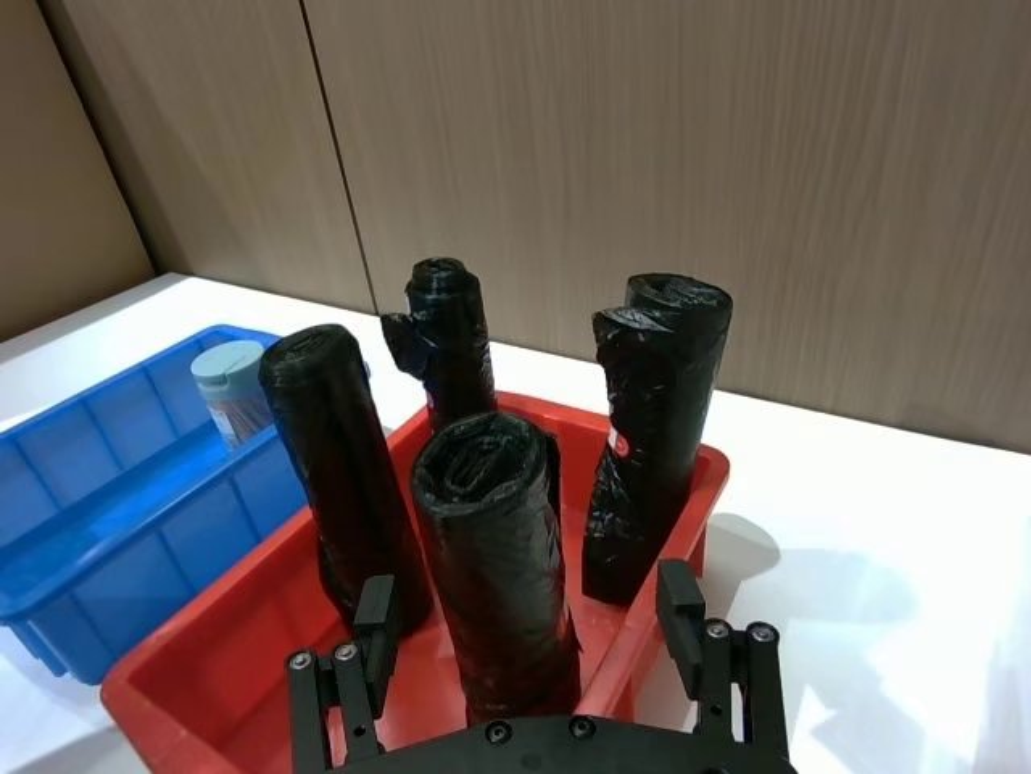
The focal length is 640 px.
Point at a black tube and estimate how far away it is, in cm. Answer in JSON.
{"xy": [495, 557], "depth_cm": 18.0}
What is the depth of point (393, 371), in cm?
57.1
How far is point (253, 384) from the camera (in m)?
0.430
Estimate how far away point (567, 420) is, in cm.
36.0
